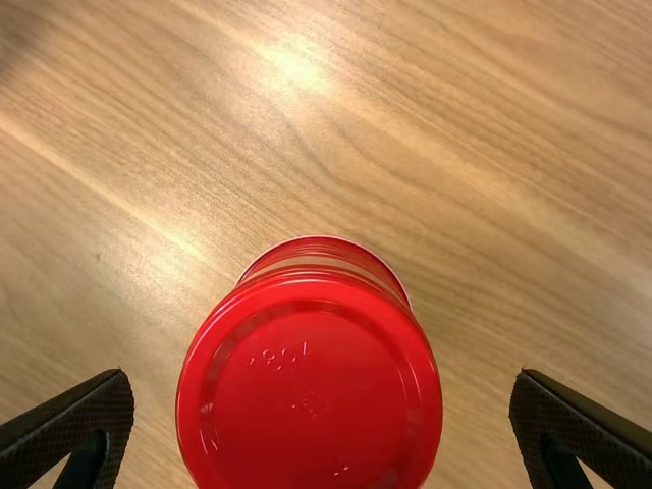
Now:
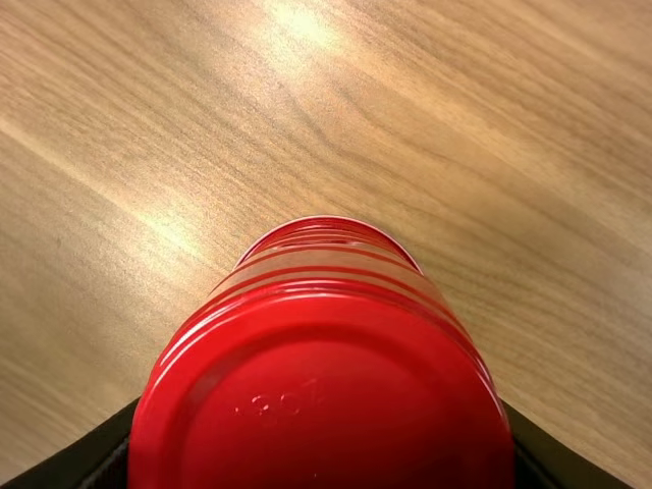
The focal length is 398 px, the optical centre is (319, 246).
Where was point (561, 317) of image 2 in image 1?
[528, 322]
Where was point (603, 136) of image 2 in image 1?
[558, 168]
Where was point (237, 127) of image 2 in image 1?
[252, 161]
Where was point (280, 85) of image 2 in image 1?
[288, 126]
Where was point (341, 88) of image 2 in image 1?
[339, 128]
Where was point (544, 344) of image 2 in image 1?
[513, 345]
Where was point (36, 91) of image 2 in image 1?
[83, 130]
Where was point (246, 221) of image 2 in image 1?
[258, 239]
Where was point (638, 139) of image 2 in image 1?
[587, 171]
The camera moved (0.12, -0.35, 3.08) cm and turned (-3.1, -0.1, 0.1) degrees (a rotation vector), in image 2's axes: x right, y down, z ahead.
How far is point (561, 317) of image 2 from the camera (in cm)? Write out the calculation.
Match in image 1: (528, 322)
Lens distortion: small
Without the rotation = (528, 322) rotated by (3.1, 0.1, -0.1) degrees = (527, 300)
Shift in x = 527 - 561 = -34 px
Pixels from centre = 527 - 319 = 208 px
Depth = (focal length · move right - pixels from centre · move ahead) / shift = (398 · 0.12 - 208 · 3.08) / (-34) = (47.76 - 640.64) / (-34) = -592.88 / (-34) = 17.4 cm
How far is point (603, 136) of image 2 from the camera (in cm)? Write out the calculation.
Match in image 1: (558, 168)
Lens distortion: small
Without the rotation = (558, 168) rotated by (3.1, 0.1, -0.1) degrees = (562, 145)
Shift in x = 562 - 603 = -41 px
Pixels from centre = 562 - 319 = 243 px
Depth = (focal length · move right - pixels from centre · move ahead) / shift = (398 · 0.12 - 243 · 3.08) / (-41) = (47.76 - 748.44) / (-41) = -700.68 / (-41) = 17.1 cm
